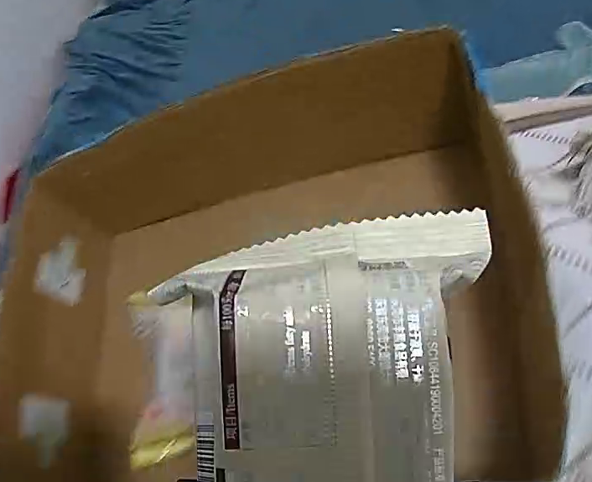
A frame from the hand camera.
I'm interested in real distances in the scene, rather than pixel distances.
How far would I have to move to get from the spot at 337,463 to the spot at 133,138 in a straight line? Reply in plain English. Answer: From the spot at 337,463 to the spot at 133,138 it is 316 millimeters.
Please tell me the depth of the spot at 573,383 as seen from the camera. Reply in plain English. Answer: The spot at 573,383 has a depth from the camera of 237 millimeters.
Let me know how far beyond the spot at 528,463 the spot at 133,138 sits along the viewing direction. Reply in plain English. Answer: Relative to the camera, the spot at 133,138 is deeper than the spot at 528,463 by 118 millimeters.
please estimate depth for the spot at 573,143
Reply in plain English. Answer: In this image, the depth of the spot at 573,143 is roughly 336 millimeters.
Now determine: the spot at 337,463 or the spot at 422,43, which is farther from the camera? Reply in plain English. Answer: Between the spot at 337,463 and the spot at 422,43, the one lying at greater depth is the spot at 422,43.
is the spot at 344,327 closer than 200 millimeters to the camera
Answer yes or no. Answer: yes
